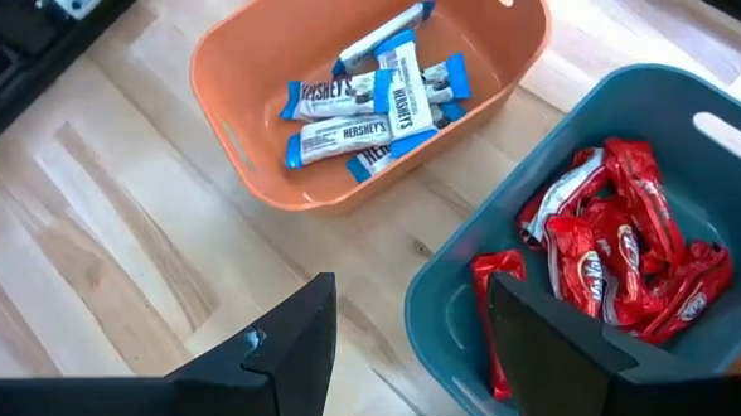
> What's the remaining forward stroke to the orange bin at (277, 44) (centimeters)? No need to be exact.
Close to 23 centimeters.
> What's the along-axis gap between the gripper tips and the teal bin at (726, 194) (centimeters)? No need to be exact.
Still 14 centimeters.
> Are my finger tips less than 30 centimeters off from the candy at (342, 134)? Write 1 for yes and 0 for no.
1
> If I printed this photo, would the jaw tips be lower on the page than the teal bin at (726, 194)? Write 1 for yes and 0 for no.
1.
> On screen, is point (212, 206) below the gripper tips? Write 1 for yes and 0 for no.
0.
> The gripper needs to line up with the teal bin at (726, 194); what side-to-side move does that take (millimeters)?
193 millimeters right to line up with the teal bin at (726, 194).
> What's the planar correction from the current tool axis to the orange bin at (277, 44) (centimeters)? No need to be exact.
The sideways and vertical offset from the gripper's axis to the orange bin at (277, 44) is 9 centimeters left and 7 centimeters up.
